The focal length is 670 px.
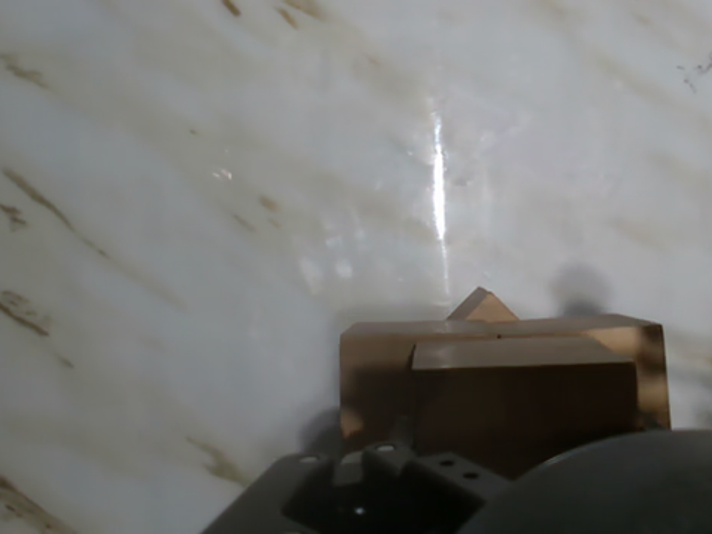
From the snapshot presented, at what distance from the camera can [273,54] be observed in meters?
0.36

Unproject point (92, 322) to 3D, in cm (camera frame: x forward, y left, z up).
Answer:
(37.2, 14.1, -3.0)

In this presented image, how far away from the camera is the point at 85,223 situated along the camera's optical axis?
0.37 metres

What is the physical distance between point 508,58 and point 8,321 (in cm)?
30.3

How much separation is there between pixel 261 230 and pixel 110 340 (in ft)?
0.33

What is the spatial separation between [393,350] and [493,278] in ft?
0.43

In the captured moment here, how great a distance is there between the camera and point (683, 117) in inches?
13.64

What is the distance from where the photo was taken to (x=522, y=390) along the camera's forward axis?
7.11 inches

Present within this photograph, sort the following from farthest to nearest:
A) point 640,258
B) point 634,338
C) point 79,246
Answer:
point 79,246, point 640,258, point 634,338

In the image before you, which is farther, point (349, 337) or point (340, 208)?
point (340, 208)

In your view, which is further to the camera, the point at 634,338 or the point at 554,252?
the point at 554,252

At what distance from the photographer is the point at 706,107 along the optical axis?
345mm

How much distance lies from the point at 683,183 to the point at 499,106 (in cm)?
10.5

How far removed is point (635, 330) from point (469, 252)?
13.1 cm

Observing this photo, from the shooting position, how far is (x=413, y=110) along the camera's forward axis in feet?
1.18

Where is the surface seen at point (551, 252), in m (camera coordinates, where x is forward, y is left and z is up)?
(0.352, -0.104, 0.008)

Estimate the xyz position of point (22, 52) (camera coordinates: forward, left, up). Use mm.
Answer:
(375, 179, 115)

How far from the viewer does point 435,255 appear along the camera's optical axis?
0.36m

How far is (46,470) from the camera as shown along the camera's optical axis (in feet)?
1.23

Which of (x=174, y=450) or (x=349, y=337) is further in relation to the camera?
(x=174, y=450)

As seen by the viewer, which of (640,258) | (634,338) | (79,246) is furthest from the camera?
(79,246)

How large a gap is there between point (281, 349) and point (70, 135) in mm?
161

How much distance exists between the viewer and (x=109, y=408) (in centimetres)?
37.1
